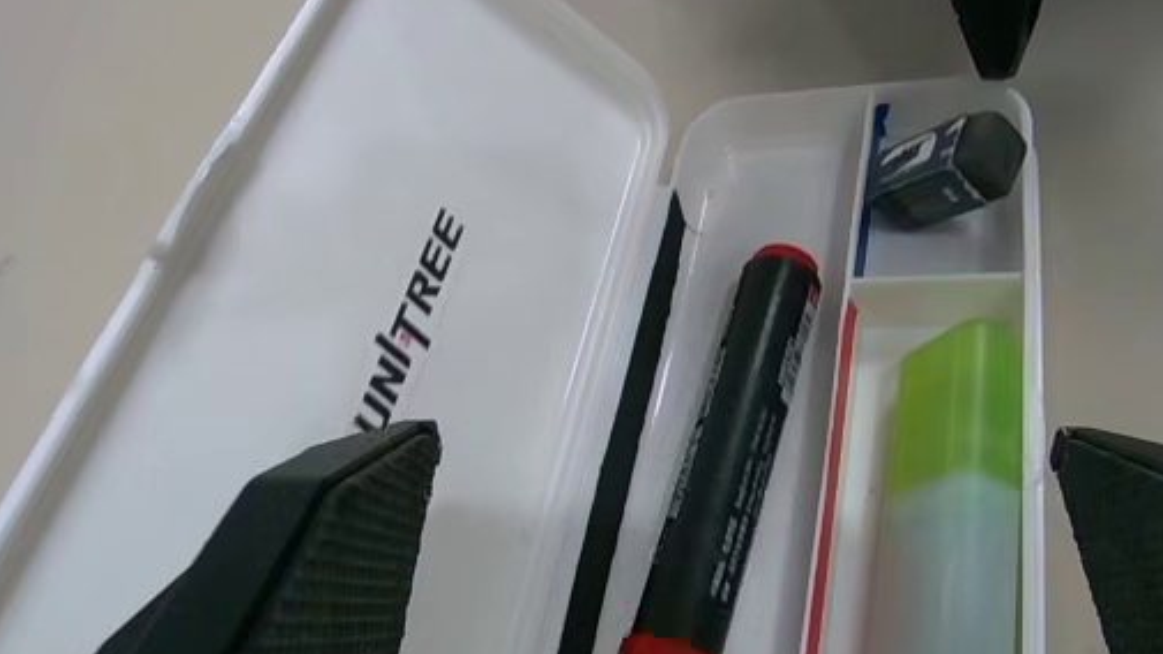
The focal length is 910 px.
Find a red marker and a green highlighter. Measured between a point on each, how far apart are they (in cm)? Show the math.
Red marker: at (710, 523), depth ≈ 15.7 cm
Green highlighter: at (943, 611), depth ≈ 13.9 cm
Gap in the image plane ≈ 3.7 cm
Depth gap = 15.7 - 13.9 = 1.8 cm
Straight-line distance = √(gap in the image plane² + depth gap²) = √(3.7² + 1.8²) = 4.1 cm
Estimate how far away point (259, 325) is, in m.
0.134
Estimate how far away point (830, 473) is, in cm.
16.1
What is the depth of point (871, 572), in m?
0.156
